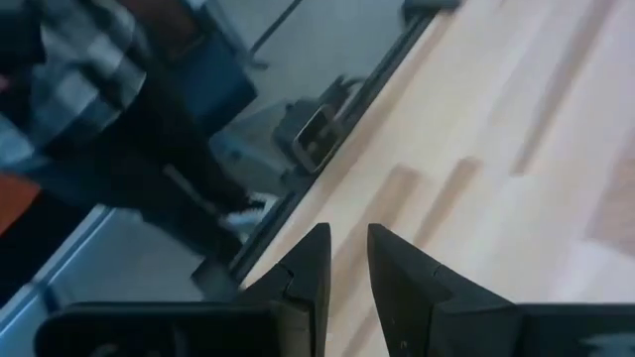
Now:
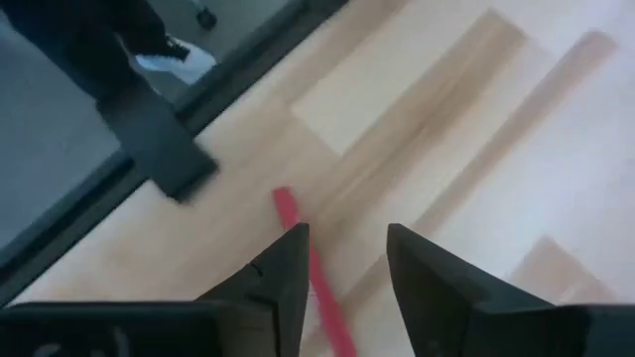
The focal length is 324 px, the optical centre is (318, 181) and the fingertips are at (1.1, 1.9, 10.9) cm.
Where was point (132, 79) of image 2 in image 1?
[221, 235]
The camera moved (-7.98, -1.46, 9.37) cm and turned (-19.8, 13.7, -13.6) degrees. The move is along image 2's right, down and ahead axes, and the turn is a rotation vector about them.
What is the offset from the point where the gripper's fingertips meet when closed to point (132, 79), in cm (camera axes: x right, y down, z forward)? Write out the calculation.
In image 1: (221, 235)
Lens distortion: small
Without the rotation = (221, 235) rotated by (19.8, -13.7, 13.6) degrees = (128, 84)
Parallax in y = 84 - 79 = 5 px, too small to triangulate
Estimated depth ≈ 15.2 cm
Right of the camera = (x - centre x) * depth / focal length = (132 - 318) * 15.2 / 324 = -8.7 cm
Down from the camera = (y - centre y) * depth / focal length = (79 - 181) * 15.2 / 324 = -4.8 cm
Offset = (right, down, depth) - fingertips = (-8.7, -4.8, 15.2) - (1.1, 1.9, 10.9) = (-9.8, -6.7, 4.3) cm
Is that point where the fingertips would close? no
